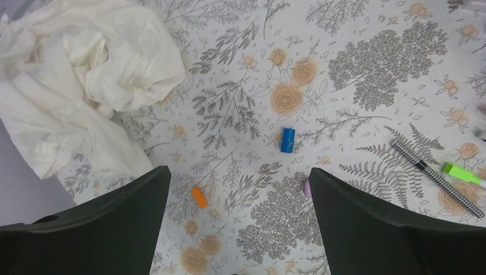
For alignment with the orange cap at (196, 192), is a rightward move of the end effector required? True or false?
False.
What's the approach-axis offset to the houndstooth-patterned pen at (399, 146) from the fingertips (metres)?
0.101 m.
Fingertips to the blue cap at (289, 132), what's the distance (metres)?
0.178 m.
